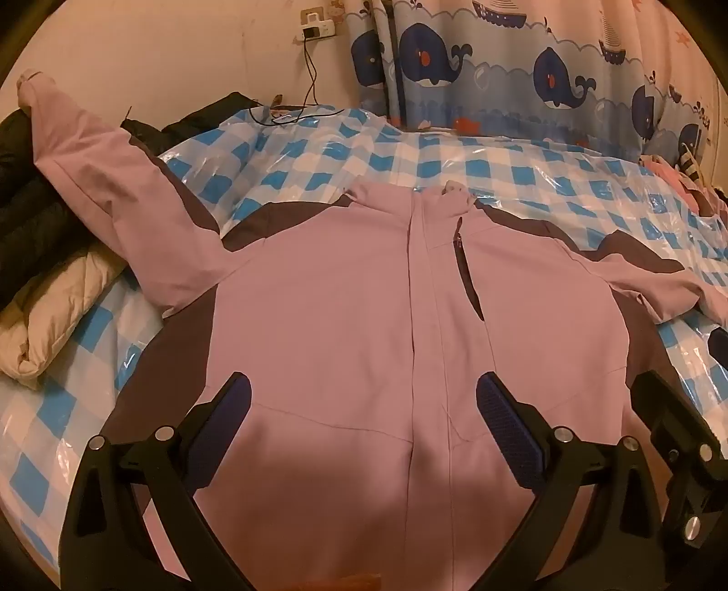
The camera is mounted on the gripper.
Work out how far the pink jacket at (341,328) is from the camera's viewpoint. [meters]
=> Its depth is about 0.248 meters.
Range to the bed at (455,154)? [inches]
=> That's 21.9 inches.
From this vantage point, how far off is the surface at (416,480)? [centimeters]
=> Roughly 14.6 centimeters from the viewpoint.
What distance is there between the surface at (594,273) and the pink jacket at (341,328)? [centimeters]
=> About 30.0 centimeters apart.
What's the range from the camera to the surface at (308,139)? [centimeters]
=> Around 56.6 centimeters.
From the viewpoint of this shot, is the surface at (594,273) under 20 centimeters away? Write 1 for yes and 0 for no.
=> 0
